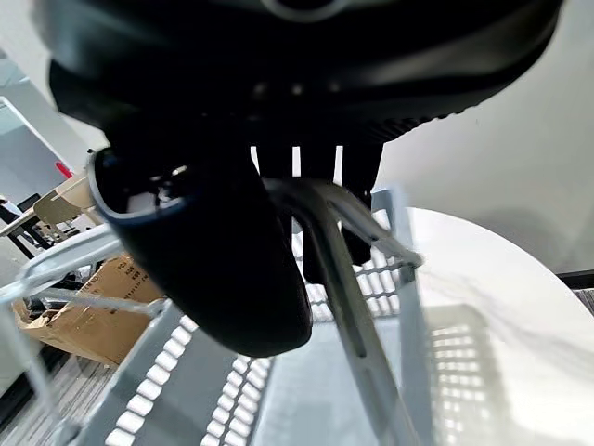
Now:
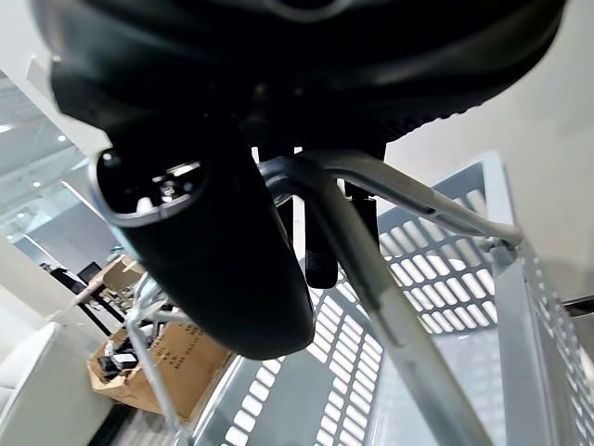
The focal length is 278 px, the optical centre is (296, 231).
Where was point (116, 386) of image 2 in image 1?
[38, 327]
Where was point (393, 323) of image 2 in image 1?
moved
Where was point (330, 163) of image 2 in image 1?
moved
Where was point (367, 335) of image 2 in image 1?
hidden
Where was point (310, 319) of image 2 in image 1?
on the gripper
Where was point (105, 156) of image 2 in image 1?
on the gripper
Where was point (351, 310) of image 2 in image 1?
hidden
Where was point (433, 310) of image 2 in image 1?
hidden
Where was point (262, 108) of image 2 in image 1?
on the gripper
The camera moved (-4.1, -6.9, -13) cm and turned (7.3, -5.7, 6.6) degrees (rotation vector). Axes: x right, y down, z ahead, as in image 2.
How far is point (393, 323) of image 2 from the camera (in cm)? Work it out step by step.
Match in image 1: it moved, so can't triangulate
Estimated depth ~ 7.8 cm
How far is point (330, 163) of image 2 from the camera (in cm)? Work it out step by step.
Match in image 1: it moved, so can't triangulate
Estimated depth ~ 8.2 cm
